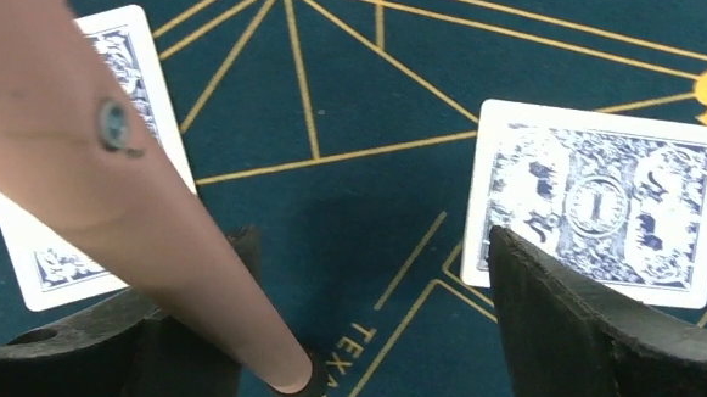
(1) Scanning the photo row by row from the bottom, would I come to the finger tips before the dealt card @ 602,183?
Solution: Yes.
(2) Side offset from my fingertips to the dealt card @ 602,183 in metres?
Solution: 0.079 metres to the right.
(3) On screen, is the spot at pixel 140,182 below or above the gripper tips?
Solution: Above.
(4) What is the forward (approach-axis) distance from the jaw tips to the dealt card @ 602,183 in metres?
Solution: 0.039 metres.
